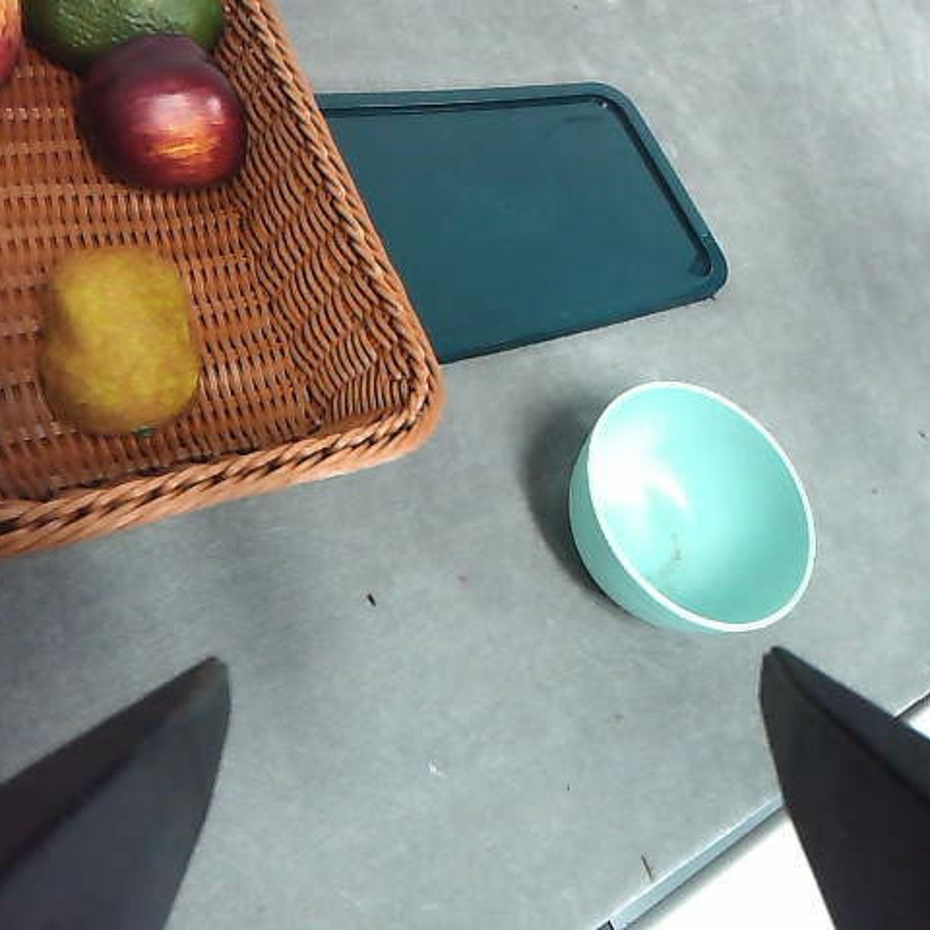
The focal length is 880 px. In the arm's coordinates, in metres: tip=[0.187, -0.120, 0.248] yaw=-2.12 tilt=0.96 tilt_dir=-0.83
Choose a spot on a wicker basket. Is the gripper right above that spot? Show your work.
Wicker basket: at (351, 272)
Spot straight below the gripper: (258, 878)
Offset right in the picture ≈ -0.004 m
Offset up in the picture ≈ 0.223 m
Picture right, in the arm's axes = (cos(yaw), sin(yaw)) = (cos(-2.12), sin(-2.12)) = (-0.522, -0.853)
Picture up, in the arm's axes = (-sin(yaw), cos(yaw)) = (0.853, -0.522)
Move = offset right × picture right + offset up × picture up = -0.004 × (-0.522, -0.853) + 0.223 × (0.853, -0.522) = (0.192, -0.113) m
New position = tip + move = (0.187, -0.120) + (0.192, -0.113) = (0.379, -0.233) m
Length of the move = √(0.192² + (-0.113)²) = 0.223 m
Lined up (within 0.02 m)? 0.223 ≥ 0.02, so no
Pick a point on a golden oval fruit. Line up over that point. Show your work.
Golden oval fruit: at (119, 340)
Spot straight below the gripper: (258, 878)
Offset right in the picture ≈ -0.081 m
Offset up in the picture ≈ 0.159 m
Picture right, in the arm's axes = (cos(yaw), sin(yaw)) = (cos(-2.12), sin(-2.12)) = (-0.522, -0.853)
Picture up, in the arm's axes = (-sin(yaw), cos(yaw)) = (0.853, -0.522)
Move = offset right × picture right + offset up × picture up = -0.081 × (-0.522, -0.853) + 0.159 × (0.853, -0.522) = (0.178, -0.014) m
New position = tip + move = (0.187, -0.120) + (0.178, -0.014) = (0.365, -0.134) m
Length of the move = √(0.178² + (-0.014)²) = 0.179 m
Lined up before the move (within 0.02 m)? 0.179 ≥ 0.02, so no
